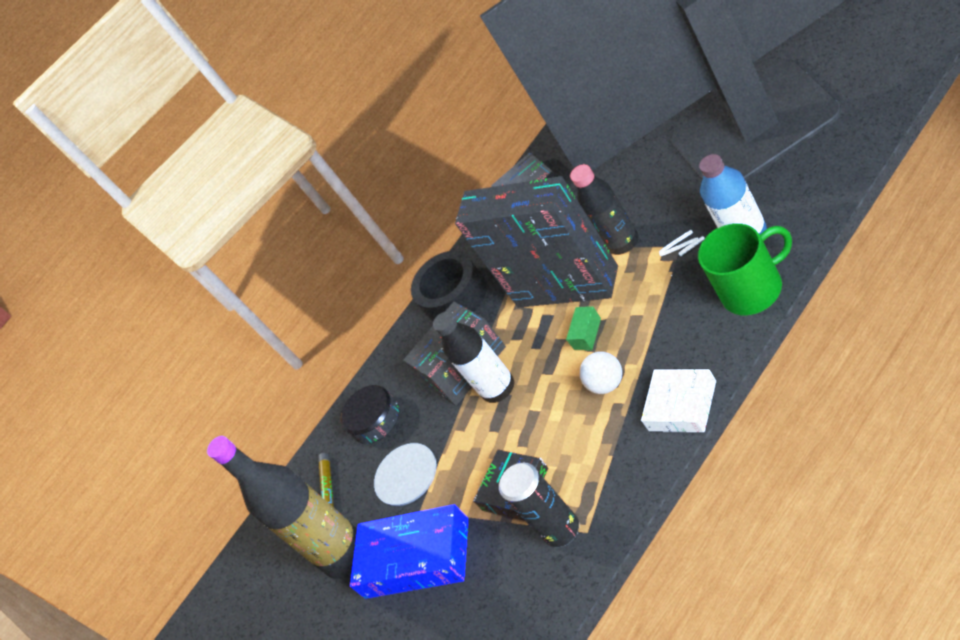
depth reading for the surface at (377,523)	1.78 m.
camera range to the box at (679,400)	1.68 m.
the surface at (319,505) depth value	1.73 m.
the box at (679,400)–the bottle at (604,211) distance	0.32 m.
